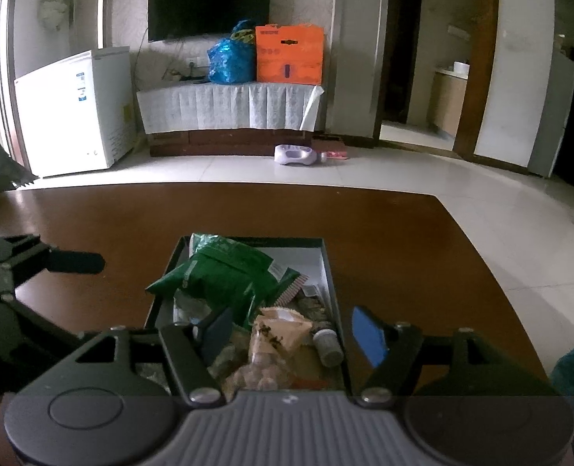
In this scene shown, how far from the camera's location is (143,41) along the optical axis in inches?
68.08

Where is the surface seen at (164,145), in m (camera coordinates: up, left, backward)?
(0.627, 0.868, -1.867)

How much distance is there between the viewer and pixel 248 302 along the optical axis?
24.9cm

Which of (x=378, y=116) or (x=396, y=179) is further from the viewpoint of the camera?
(x=378, y=116)

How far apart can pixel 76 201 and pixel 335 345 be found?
1.827ft

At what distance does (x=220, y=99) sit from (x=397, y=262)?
167.7cm

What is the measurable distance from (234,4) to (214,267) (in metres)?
2.126

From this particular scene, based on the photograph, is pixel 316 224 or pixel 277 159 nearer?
pixel 316 224

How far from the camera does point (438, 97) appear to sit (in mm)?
2908

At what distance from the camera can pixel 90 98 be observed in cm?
140.2

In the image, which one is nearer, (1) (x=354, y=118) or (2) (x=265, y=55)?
(2) (x=265, y=55)

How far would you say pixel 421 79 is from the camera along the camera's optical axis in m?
2.967

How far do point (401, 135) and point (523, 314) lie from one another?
2243 mm

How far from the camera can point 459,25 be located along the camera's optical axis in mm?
2437

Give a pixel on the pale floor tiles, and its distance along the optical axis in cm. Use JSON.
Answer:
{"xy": [362, 172], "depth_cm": 179.3}

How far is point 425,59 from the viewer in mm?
2803

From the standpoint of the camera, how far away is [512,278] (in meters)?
1.053

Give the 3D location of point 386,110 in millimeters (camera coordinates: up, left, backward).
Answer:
(1520, -1229, -3226)
